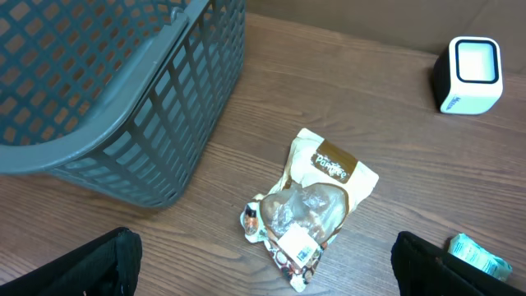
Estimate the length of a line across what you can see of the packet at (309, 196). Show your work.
Actual size ≈ 20.8 cm
Opposite edges: (270, 254), (342, 150)
Size in the image = sqrt((342 - 270)^2 + (254 - 150)^2) = 126 px
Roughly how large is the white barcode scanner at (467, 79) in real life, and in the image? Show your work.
Actual size ≈ 14.0 cm
Opposite edges: (467, 36), (467, 113)
Size in the image = 113 - 36 = 77 px
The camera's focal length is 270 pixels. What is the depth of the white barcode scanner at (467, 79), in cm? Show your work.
Distance from the camera = focal length * actual size / size in the image = 270 * 14.0 / 77 = 49.1 cm
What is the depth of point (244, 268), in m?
0.39
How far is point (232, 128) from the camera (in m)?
0.51
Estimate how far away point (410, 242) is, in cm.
8.5
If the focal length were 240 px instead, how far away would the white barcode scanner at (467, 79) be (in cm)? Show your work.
Distance from the camera = focal length * actual size / size in the image = 240 * 14.0 / 77 = 43.6 cm
